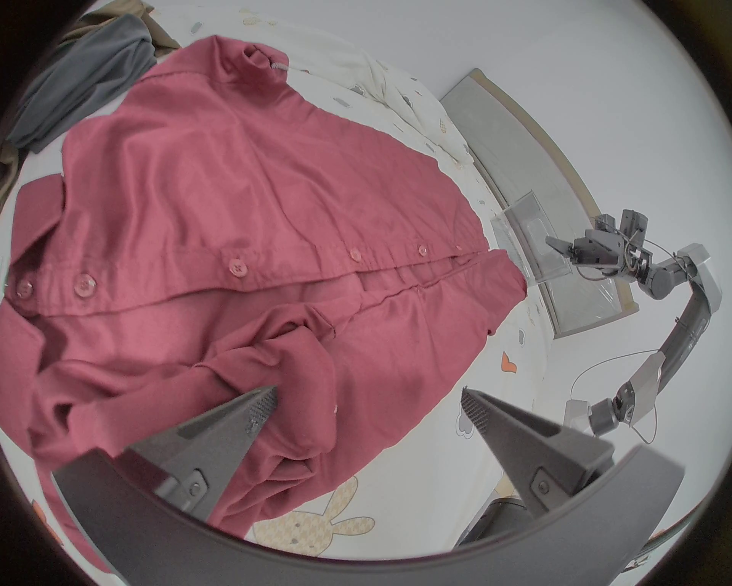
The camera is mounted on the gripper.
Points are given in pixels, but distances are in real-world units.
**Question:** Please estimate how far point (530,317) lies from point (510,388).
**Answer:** The distance is about 29.4 cm.

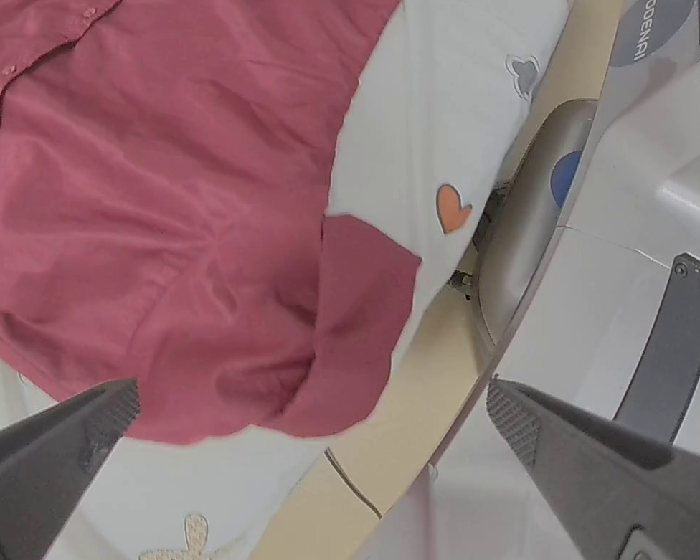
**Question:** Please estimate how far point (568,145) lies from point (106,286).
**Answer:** The distance is about 48.4 cm.

